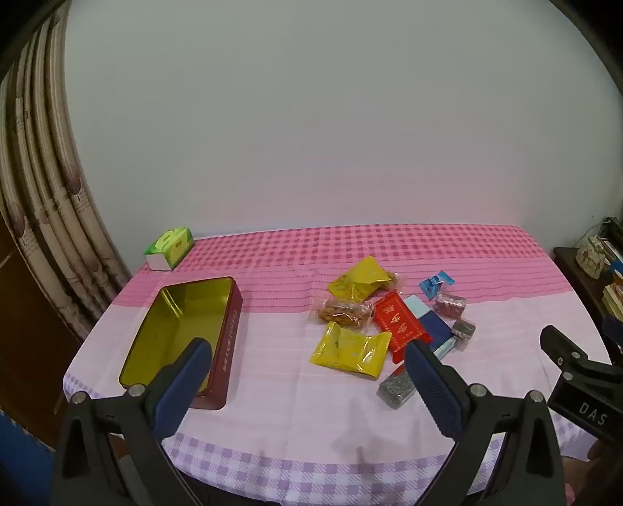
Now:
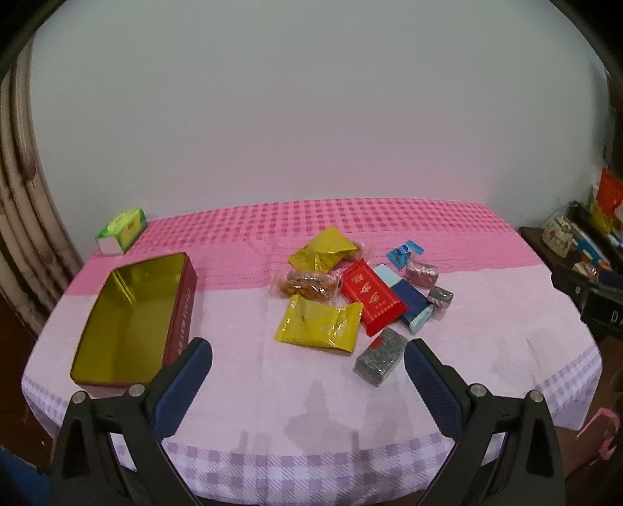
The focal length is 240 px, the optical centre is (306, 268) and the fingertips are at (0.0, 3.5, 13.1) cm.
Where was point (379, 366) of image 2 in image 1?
[399, 392]
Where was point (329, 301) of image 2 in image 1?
[362, 330]
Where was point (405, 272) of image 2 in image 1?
[435, 303]
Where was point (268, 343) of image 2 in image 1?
[304, 365]
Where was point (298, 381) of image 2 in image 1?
[326, 400]
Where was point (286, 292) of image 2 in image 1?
[323, 319]
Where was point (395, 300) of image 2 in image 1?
[421, 331]
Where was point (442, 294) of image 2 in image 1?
[465, 326]
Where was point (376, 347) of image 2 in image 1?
[398, 374]
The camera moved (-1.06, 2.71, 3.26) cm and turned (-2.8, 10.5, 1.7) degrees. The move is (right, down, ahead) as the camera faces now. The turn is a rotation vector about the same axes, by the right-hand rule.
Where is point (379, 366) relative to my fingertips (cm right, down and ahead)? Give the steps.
In image 1: (399, 392)
Lens distortion: too large to triangulate
Depth by eye: about 23.0 cm
Right of the camera: about 7.7 cm
Down from the camera: about 10.4 cm
Offset = (right, down, depth) - fingertips = (7.7, 10.4, 23.0) - (0.0, 3.5, 13.1) = (7.7, 6.9, 9.9) cm
Between the fingers? no
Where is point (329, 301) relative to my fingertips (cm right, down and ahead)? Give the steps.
In image 1: (362, 330)
Lens distortion: too large to triangulate
Depth by eye: about 32.1 cm
Right of the camera = (x - centre x) * depth / focal length = (329 - 306) * 32.1 / 240 = 3.1 cm
Down from the camera = (y - centre y) * depth / focal length = (301 - 268) * 32.1 / 240 = 4.4 cm
Offset = (right, down, depth) - fingertips = (3.1, 4.4, 32.1) - (0.0, 3.5, 13.1) = (3.1, 0.9, 19.0) cm
Between the fingers? no
